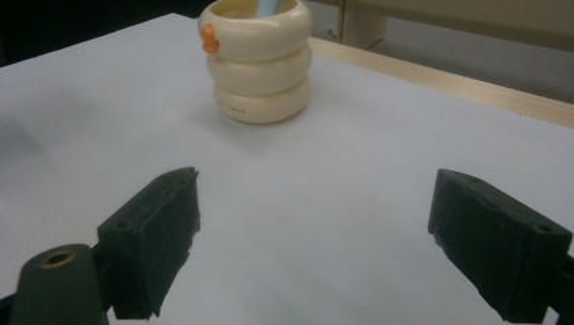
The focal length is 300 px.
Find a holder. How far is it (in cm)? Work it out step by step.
Pixel: (259, 61)
Opposite edges: (207, 61), (310, 61)
Size in pixels = 310 - 207 = 103 px
Real size ≈ 9.5 cm
Distance from the camera = focal length · real size / size in pixels = 300 · 9.5 / 103 = 27.7 cm
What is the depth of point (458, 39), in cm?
203.9
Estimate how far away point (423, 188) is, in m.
0.230
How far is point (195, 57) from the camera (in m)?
0.427
